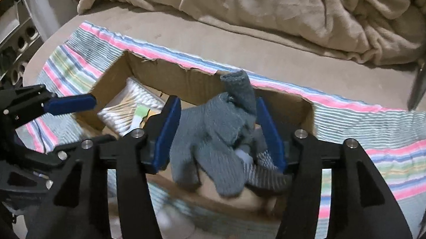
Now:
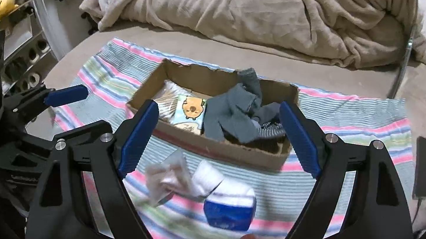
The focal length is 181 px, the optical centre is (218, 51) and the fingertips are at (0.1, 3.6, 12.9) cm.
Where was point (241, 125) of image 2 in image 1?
[222, 162]
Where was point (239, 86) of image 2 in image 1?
[221, 98]
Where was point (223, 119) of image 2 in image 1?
[197, 146]
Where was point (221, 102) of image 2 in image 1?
[195, 119]
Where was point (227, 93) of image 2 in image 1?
[205, 106]
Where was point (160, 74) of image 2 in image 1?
[120, 71]
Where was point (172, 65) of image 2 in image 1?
[135, 59]
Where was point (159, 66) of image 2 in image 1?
[118, 60]
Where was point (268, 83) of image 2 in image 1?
[269, 94]
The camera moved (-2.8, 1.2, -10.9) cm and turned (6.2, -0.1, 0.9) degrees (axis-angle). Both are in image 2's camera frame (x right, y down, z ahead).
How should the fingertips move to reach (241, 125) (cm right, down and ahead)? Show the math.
In image 1: (222, 162)
Lens distortion: too large to triangulate
Estimated depth ≈ 24.4 cm
Right of the camera ≈ 3.3 cm
Down from the camera ≈ 10.7 cm
Offset = (right, down, depth) − fingertips = (3.3, 10.7, 24.4) − (0.1, 3.6, 12.9) = (3.2, 7.1, 11.5) cm
Between the fingers? no
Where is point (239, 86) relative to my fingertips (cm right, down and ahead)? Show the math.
In image 1: (221, 98)
Lens distortion: small
Without the rotation = (221, 98) rotated by (-6.2, 0.1, -0.9) degrees = (222, 120)
Parallax in y = 120 − 86 = 34 px
Pixels from centre = 120 − 51 = 69 px
Depth = (focal length × move down − pixels from centre × move ahead) / parallax = (181 × 1.2 − 69 × (-10.9)) / 34 = (217.2 − (-752.1)) / 34 = 969.3 / 34 = 28.5 cm
Right of the camera = (x − centre x) × depth / focal length = (239 − 218) × 28.5 / 181 = 3.3 cm
Down from the camera = (y − centre y) × depth / focal length = (86 − 51) × 28.5 / 181 = 5.5 cm
Offset = (right, down, depth) − fingertips = (3.3, 5.5, 28.5) − (0.1, 3.6, 12.9) = (3.2, 1.9, 15.6) cm
Between the fingers? no
